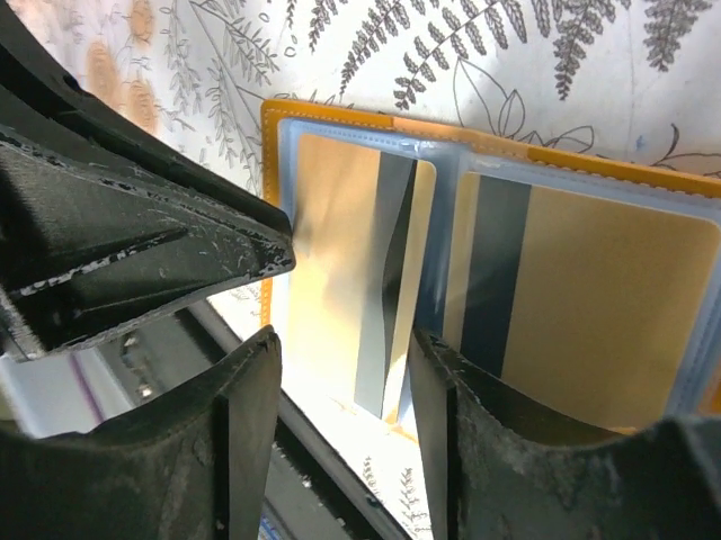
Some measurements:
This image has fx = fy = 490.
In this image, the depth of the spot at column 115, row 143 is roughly 13.9 cm.
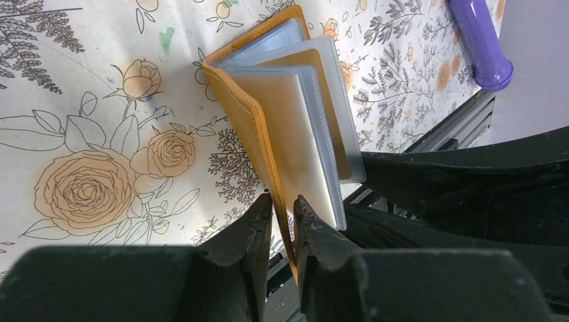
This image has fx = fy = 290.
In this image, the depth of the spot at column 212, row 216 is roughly 18.2 cm.
